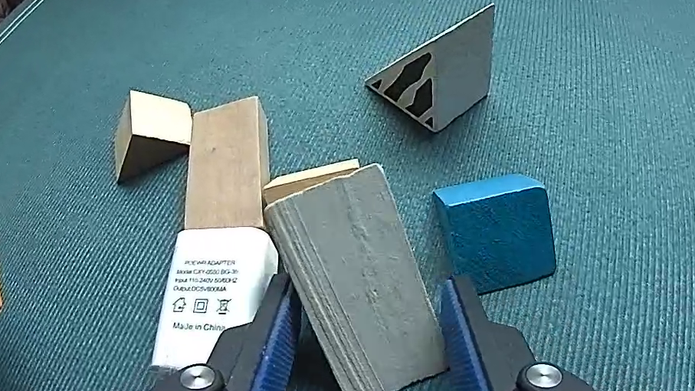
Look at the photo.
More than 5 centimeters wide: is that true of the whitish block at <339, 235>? No.
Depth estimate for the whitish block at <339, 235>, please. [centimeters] About 10.8 centimeters.
